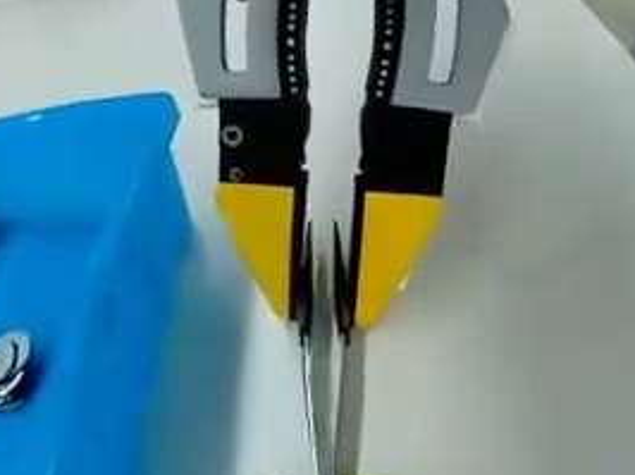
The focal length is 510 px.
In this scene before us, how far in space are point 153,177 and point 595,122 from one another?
211 millimetres

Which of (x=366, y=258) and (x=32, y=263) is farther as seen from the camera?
(x=32, y=263)

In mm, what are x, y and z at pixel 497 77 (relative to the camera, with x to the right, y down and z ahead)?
(98, -89, 255)

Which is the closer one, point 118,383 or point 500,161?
point 118,383

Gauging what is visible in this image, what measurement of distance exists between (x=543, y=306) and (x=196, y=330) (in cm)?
11.5

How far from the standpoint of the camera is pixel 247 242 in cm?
13.6

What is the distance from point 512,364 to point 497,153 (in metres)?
0.10

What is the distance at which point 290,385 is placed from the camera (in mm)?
144

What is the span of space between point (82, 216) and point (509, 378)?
0.563 feet

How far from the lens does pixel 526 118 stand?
0.749ft

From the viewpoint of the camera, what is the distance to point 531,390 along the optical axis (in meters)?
0.14

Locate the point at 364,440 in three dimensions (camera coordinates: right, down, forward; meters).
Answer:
(0.013, 0.056, 0.131)

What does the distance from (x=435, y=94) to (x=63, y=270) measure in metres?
0.15

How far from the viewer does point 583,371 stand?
0.14m

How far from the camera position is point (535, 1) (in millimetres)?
340

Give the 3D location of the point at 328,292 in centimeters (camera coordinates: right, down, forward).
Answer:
(0.4, 1.8, 16.7)

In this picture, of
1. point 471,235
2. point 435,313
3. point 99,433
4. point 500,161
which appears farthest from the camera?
point 500,161

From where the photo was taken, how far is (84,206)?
189mm

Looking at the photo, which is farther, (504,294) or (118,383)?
(504,294)

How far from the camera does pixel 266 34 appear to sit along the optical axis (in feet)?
0.38

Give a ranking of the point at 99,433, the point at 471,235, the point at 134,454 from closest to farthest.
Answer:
the point at 99,433
the point at 134,454
the point at 471,235

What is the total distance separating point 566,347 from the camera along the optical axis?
5.70 inches

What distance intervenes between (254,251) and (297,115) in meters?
0.04
